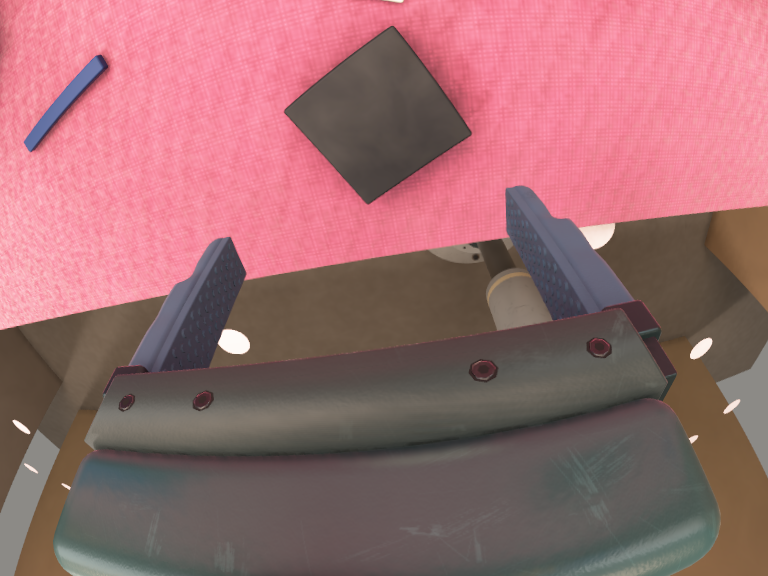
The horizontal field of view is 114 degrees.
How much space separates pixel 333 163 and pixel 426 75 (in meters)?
0.085

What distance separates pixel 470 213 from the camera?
1.032 ft

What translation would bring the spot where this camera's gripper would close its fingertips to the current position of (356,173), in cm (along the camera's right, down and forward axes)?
(-1.2, -5.6, 10.5)

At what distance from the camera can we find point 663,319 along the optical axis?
4.841 ft

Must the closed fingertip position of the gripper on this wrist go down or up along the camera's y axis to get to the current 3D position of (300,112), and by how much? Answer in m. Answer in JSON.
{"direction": "up", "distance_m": 0.091}

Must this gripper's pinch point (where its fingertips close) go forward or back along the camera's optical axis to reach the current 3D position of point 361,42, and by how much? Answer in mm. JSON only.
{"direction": "forward", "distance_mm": 79}

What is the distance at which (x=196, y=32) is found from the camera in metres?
0.214

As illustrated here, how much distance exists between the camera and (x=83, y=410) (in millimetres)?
1873

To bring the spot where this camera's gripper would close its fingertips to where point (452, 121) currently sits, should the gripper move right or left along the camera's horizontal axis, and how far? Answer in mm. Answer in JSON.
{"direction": "right", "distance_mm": 51}

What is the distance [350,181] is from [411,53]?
0.096 meters

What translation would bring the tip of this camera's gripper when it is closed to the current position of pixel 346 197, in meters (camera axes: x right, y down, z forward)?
(-0.023, -0.050, 0.153)

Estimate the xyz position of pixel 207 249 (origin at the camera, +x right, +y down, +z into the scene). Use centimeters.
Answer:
(-7.1, -1.5, 14.3)

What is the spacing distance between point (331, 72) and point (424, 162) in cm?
8.6

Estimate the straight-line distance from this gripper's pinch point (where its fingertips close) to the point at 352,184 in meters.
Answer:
0.121

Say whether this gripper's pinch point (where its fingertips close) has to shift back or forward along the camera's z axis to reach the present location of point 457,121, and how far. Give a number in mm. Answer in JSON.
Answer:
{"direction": "forward", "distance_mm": 83}

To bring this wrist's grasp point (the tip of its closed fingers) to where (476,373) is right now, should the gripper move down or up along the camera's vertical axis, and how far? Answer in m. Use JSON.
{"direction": "down", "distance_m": 0.036}

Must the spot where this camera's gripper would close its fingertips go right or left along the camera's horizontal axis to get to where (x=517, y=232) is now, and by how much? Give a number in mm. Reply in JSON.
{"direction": "right", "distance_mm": 55}

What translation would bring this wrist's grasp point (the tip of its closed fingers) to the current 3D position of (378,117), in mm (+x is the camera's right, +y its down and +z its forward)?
(3, -87, 81)

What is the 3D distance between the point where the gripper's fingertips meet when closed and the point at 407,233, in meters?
0.178

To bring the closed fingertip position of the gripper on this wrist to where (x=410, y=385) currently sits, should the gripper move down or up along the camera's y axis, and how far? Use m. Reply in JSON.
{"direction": "down", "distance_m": 0.038}
